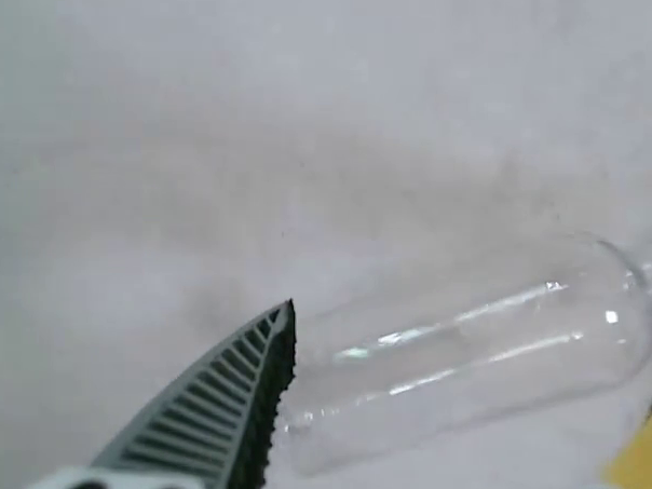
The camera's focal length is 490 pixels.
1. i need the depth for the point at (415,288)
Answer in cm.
15.0
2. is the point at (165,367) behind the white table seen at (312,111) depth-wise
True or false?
true
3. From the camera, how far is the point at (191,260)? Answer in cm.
14.7
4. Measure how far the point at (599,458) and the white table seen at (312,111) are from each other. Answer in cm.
16.0
